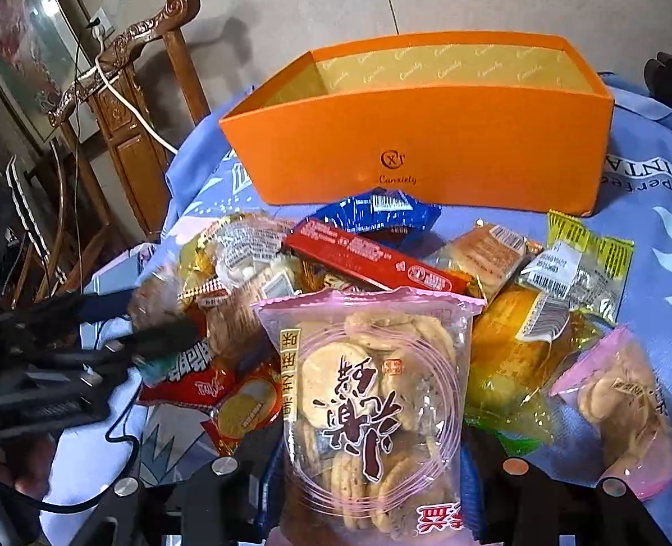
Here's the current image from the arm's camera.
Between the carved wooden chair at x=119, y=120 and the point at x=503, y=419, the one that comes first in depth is the point at x=503, y=419.
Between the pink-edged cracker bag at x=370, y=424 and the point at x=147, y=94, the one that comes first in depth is the pink-edged cracker bag at x=370, y=424.
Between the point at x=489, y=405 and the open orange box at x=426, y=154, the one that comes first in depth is the point at x=489, y=405.
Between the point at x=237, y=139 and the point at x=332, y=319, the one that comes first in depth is the point at x=332, y=319.
